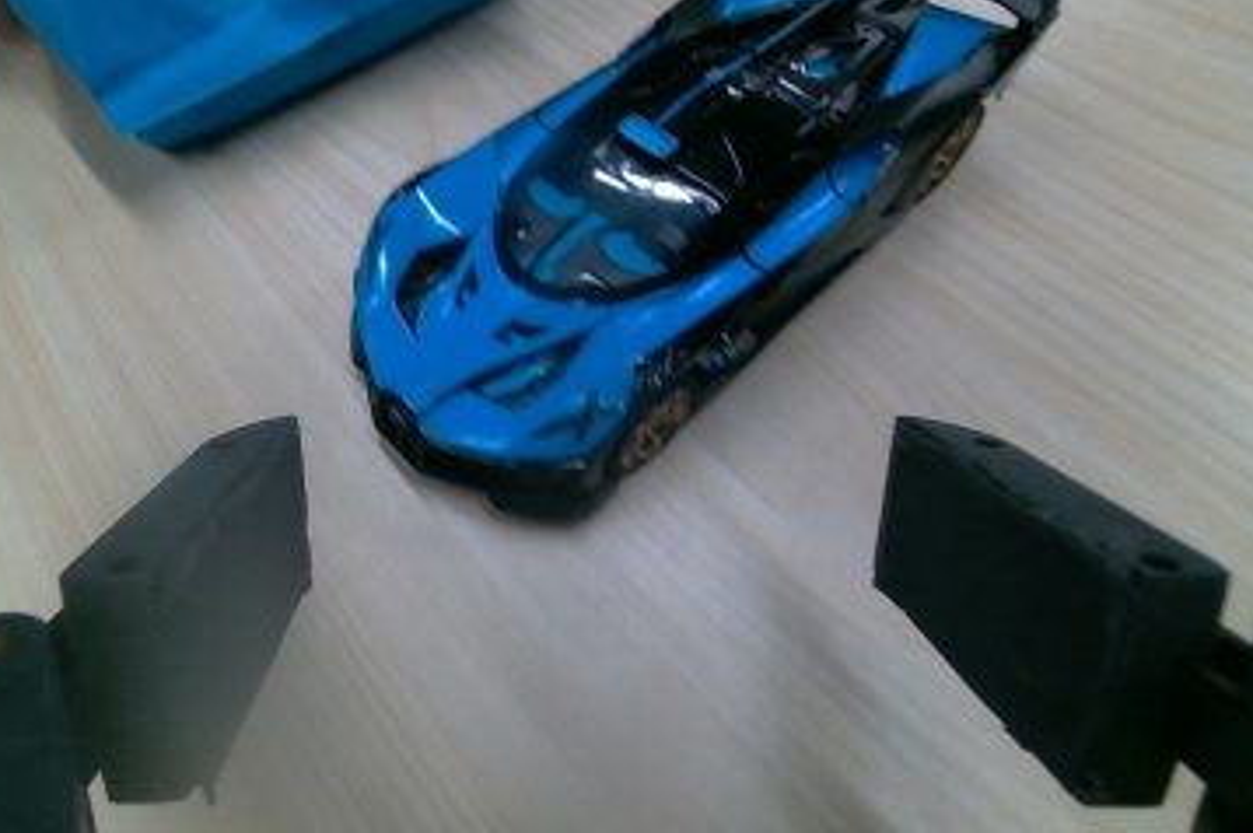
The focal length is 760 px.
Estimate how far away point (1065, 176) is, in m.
0.164
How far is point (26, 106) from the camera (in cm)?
20.9
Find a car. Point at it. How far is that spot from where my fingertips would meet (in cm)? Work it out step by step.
Where the fingertips would meet: pixel (583, 456), depth ~ 11.2 cm
Car: pixel (593, 260), depth ~ 13.3 cm
Ahead = object depth - fingertip depth = 13.3 - 11.2 = 2.1 cm
Right of the fingertips ~ 0.3 cm
Down from the fingertips ~ -3.3 cm
Straight-line distance = sqrt(ahead**2 + right**2 + down**2) = sqrt(2.1**2 + 0.3**2 + (-3.3)**2) = 3.9 cm
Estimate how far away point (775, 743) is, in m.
0.115
